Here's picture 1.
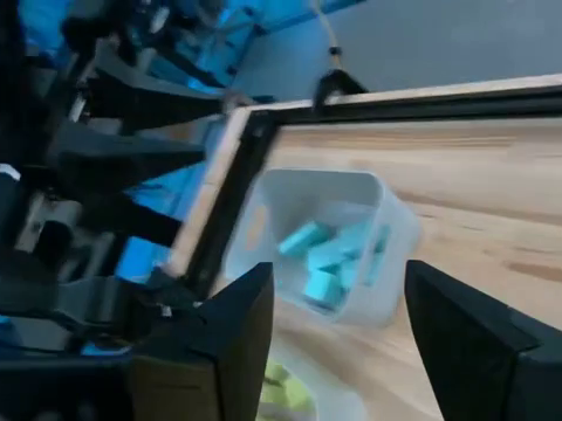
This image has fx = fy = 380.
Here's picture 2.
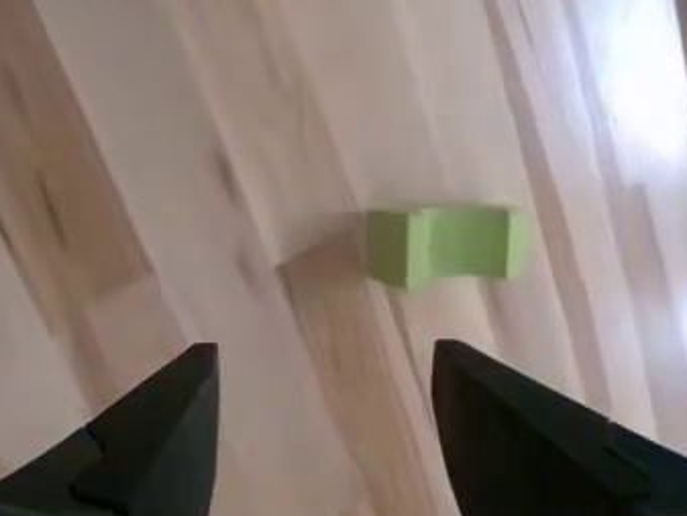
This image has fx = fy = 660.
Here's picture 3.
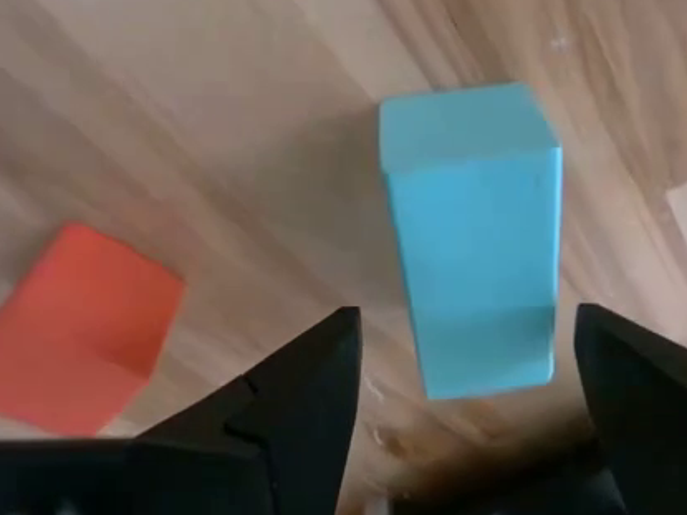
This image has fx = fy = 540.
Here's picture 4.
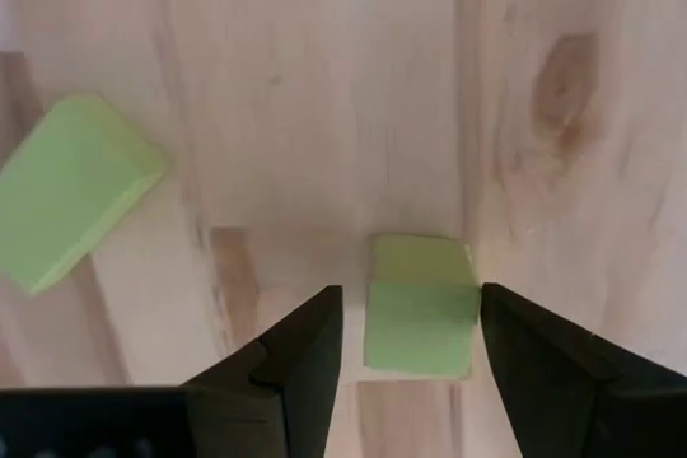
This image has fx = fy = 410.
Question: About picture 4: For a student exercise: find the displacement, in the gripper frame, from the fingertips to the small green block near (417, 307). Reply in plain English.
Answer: 0.0 cm left, 0.0 cm down and 0.3 cm back.

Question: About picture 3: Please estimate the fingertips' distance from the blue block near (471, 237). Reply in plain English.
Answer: 2.2 cm away.

